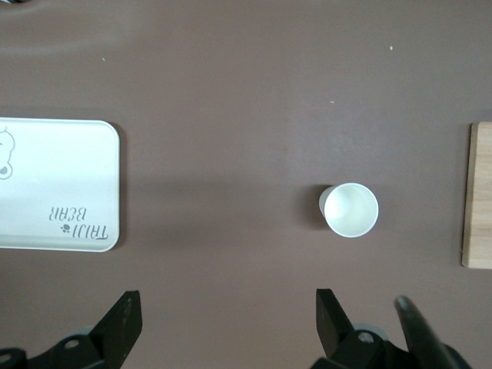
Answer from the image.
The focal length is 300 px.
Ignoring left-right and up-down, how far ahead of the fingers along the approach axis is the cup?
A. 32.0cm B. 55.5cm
A
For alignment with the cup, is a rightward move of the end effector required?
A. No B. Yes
B
